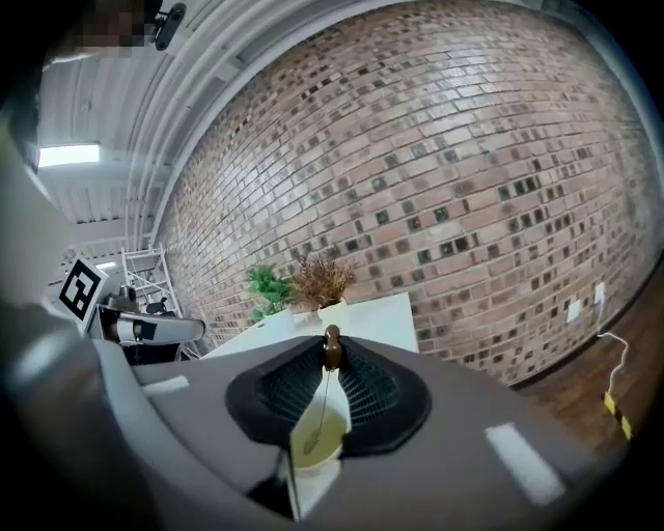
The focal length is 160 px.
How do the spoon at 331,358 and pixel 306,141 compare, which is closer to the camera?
the spoon at 331,358
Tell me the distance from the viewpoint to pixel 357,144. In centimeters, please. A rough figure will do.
52 centimeters
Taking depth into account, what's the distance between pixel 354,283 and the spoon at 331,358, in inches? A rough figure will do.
21 inches
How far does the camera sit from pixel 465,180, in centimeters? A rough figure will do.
40 centimeters
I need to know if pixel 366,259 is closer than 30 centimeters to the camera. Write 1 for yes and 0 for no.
0
